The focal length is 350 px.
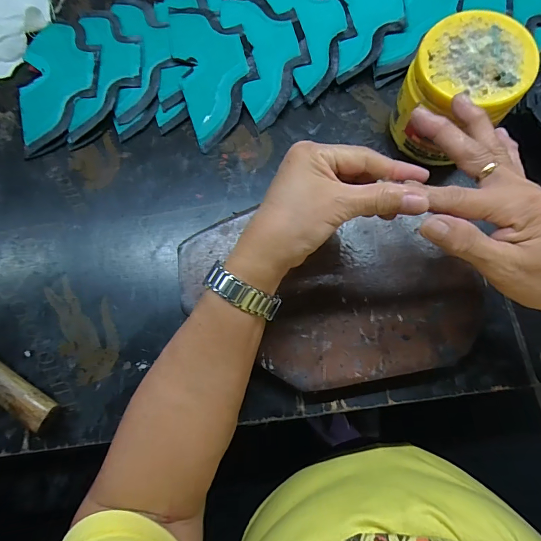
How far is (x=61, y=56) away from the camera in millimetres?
395

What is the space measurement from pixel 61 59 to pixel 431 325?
47.3cm

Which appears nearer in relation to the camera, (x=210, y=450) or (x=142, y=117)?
(x=210, y=450)

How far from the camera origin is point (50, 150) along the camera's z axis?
38.3cm

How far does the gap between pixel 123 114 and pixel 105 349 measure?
25.3 centimetres

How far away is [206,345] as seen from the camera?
242 millimetres

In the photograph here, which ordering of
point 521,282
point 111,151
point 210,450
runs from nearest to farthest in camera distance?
point 521,282
point 210,450
point 111,151

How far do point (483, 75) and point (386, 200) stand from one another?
6.15 inches

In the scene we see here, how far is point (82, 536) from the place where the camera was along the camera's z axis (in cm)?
21.9

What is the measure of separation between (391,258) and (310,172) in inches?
5.26

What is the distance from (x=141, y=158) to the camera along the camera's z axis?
383mm

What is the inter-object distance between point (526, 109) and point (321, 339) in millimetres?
312

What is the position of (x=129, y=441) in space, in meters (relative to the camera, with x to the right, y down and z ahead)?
(-0.097, 0.118, 0.246)

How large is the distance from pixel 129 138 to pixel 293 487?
40.7cm

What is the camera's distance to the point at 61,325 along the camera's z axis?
1.092ft

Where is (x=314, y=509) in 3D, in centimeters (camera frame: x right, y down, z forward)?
(4.0, 21.5, 31.9)

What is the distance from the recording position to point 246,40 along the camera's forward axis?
1.299 ft

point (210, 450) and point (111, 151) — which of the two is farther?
point (111, 151)

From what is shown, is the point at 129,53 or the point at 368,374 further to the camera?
the point at 129,53

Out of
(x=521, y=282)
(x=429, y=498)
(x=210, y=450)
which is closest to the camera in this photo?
(x=521, y=282)

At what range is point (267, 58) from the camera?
1.285 ft

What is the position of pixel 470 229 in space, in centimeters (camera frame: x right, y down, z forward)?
(12.5, -2.6, 22.2)

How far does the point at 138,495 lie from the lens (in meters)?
0.239
